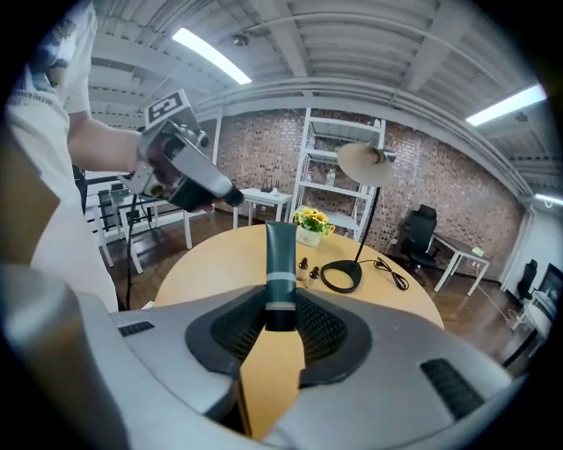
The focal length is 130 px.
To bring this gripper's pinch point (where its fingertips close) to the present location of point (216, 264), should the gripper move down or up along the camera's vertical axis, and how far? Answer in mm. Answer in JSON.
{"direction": "down", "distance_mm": 103}

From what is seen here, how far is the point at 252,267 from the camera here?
44.9 cm

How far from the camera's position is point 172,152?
12.4 centimetres

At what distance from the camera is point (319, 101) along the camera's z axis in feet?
6.036

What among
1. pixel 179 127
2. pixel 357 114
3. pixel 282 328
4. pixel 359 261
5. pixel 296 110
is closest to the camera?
pixel 282 328

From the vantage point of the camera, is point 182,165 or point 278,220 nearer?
point 182,165

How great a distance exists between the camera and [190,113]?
0.129 metres

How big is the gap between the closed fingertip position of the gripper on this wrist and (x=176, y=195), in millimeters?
175

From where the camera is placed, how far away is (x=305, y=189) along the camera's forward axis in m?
2.376

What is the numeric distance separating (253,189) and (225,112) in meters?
2.197

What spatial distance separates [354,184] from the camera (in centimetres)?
203.3

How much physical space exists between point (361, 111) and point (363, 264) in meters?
2.541

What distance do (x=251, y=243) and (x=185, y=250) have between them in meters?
1.577

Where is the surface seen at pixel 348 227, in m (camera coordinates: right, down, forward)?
(0.983, 0.096, 1.721)

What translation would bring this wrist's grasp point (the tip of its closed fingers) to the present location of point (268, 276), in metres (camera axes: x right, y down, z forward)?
(-0.002, -0.003, 0.005)

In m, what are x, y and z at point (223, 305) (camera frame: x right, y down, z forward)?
(-0.033, 0.052, 0.070)

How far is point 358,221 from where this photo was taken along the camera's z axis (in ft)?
6.999

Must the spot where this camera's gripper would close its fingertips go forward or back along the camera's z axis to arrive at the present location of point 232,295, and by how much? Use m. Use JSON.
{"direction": "back", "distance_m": 0.021}

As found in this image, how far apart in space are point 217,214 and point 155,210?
1466 mm

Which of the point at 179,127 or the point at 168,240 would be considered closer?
the point at 179,127

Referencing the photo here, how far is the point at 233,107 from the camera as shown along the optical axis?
245.0 cm

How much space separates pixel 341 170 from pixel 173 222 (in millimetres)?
3390

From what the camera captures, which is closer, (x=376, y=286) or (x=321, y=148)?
(x=376, y=286)

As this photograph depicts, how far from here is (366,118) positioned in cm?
166.2

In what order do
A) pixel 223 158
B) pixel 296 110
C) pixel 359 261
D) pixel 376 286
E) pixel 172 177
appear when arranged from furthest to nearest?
pixel 223 158 > pixel 296 110 > pixel 359 261 > pixel 376 286 > pixel 172 177

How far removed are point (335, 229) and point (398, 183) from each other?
1.386 meters

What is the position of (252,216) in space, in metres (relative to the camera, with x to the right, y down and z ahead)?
(-0.555, -0.078, 2.760)
